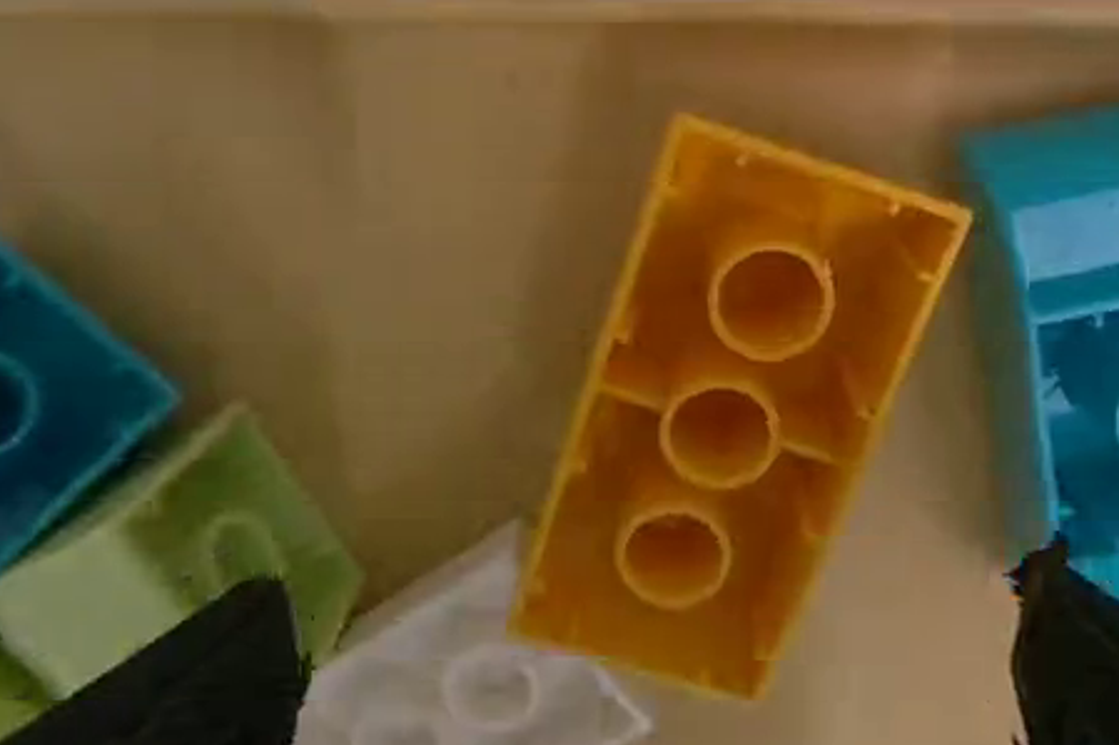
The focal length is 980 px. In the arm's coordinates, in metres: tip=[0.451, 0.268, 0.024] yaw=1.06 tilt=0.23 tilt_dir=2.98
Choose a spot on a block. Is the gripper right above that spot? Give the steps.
Block: pixel (783, 280)
Spot straight below the gripper: (670, 520)
Gap right in the picture: about 0.013 m
Gap up in the picture: about 0.029 m
Picture right, in the arm's axes = (cos(yaw), sin(yaw)) = (cos(1.06), sin(1.06)) = (0.489, 0.872)
Picture up, in the arm's axes = (-sin(yaw), cos(yaw)) = (-0.872, 0.489)
Move = gap right * picture right + gap up * picture up = 0.013 * (0.489, 0.872) + 0.029 * (-0.872, 0.489) = (-0.019, 0.026) m
Goal = tip + move = (0.451, 0.268) + (-0.019, 0.026) = (0.432, 0.294) m
Length of the move = sqrt((-0.019)^2 + 0.026^2) = 0.032 m
Lined up (within 0.02 m)? 0.032 >= 0.02, so no
